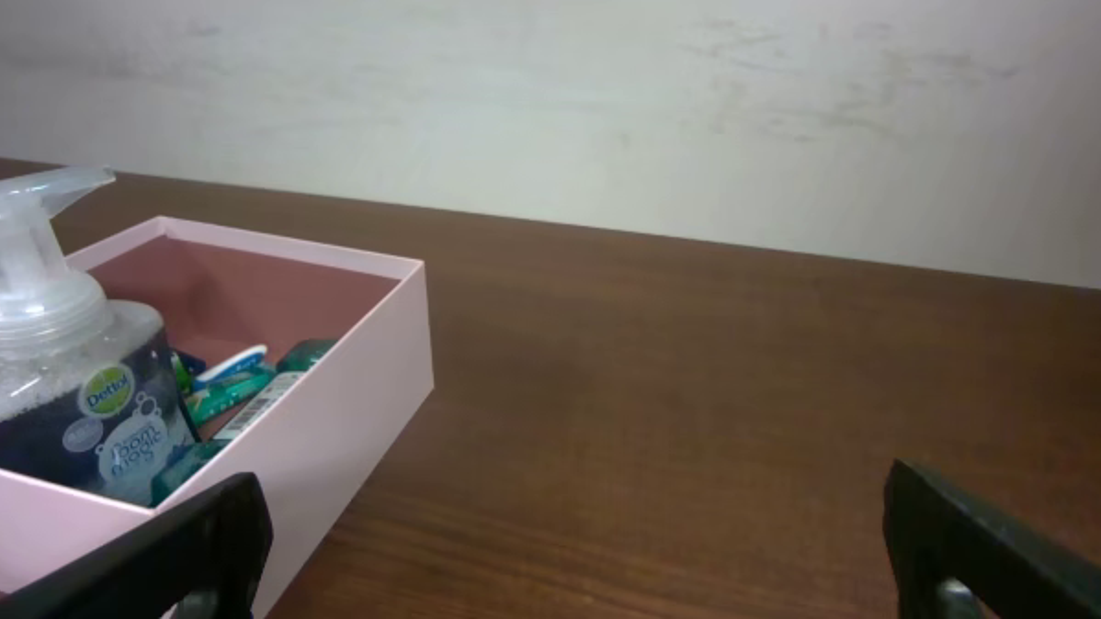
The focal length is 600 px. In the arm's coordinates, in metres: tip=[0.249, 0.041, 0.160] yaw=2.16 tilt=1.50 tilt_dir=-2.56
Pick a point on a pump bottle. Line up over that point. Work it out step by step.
Pump bottle: at (72, 399)
Where the gripper would land: below the picture
Offset right in the picture: about -0.195 m
Offset up in the picture: about 0.123 m
Picture right, in the arm's axes = (cos(yaw), sin(yaw)) = (cos(2.16), sin(2.16)) = (-0.556, 0.831)
Picture up, in the arm's axes = (-sin(yaw), cos(yaw)) = (-0.831, -0.556)
Move = offset right * picture right + offset up * picture up = -0.195 * (-0.556, 0.831) + 0.123 * (-0.831, -0.556) = (0.006, -0.230) m
New position = tip + move = (0.249, 0.041) + (0.006, -0.230) = (0.255, -0.189) m
Distance to move = sqrt(0.006^2 + (-0.230)^2) = 0.230 m
Lined up before the move (within 0.02 m)? 0.230 >= 0.02, so no
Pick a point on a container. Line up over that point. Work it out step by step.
Container: at (340, 419)
Where the gripper would land: below the picture
Offset right in the picture: about -0.097 m
Offset up in the picture: about 0.153 m
Picture right, in the arm's axes = (cos(yaw), sin(yaw)) = (cos(2.16), sin(2.16)) = (-0.556, 0.831)
Picture up, in the arm's axes = (-sin(yaw), cos(yaw)) = (-0.831, -0.556)
Move = offset right * picture right + offset up * picture up = -0.097 * (-0.556, 0.831) + 0.153 * (-0.831, -0.556) = (-0.073, -0.166) m
New position = tip + move = (0.249, 0.041) + (-0.073, -0.166) = (0.176, -0.125) m
Distance to move = sqrt((-0.073)^2 + (-0.166)^2) = 0.181 m
Lined up before the move (within 0.02 m)? 0.181 >= 0.02, so no
